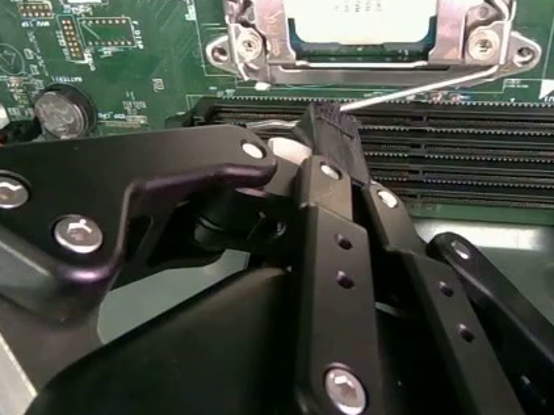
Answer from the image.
Question: Pixel (461,59) vs pixel (88,344): is the first one nearer the camera?
Answer: Nope.

Question: Distance from pixel (290,373) to pixel (88,344)? [cm] Just the number.
Answer: 2.8

Question: Of the two, pixel (125,364) and pixel (307,184), which one is farther back?
Answer: pixel (307,184)

Question: depth from camera for pixel (42,359)
[cm] Just the number.
Answer: 6.8

Question: I want to know how far pixel (290,373) is from the camera. [cm] Just the number.
Answer: 6.8

Question: If you stretched a string from pixel (42,359) straight to pixel (461,59), how long would it be? [cm] Just the number.
Answer: 13.1

Question: Tell me the distance between the camera and pixel (320,321). [cm] Just the number.
Answer: 7.4

